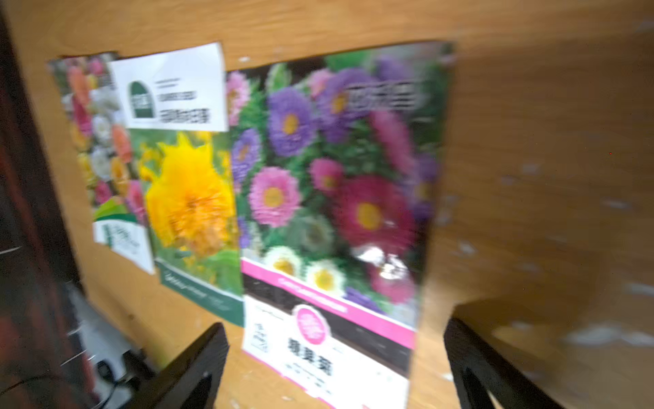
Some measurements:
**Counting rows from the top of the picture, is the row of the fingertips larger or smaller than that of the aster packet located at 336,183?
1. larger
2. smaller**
1. larger

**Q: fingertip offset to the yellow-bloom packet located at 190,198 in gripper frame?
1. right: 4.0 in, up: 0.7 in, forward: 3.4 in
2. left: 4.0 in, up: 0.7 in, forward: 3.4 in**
2. left: 4.0 in, up: 0.7 in, forward: 3.4 in

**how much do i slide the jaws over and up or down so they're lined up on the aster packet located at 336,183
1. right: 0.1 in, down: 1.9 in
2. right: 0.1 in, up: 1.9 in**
2. right: 0.1 in, up: 1.9 in

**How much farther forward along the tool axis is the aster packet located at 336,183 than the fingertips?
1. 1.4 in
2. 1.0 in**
1. 1.4 in

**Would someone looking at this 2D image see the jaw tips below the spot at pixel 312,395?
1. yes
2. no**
2. no

